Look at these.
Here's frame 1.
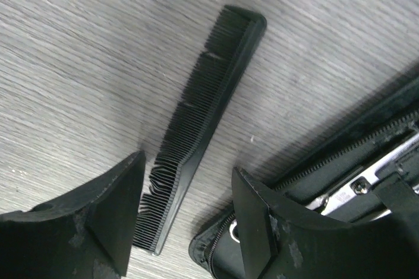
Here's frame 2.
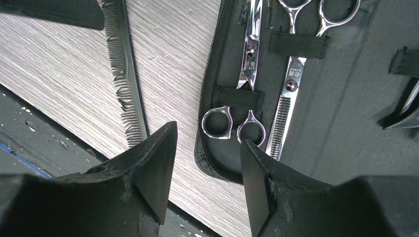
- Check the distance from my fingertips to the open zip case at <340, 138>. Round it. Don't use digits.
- eleven centimetres
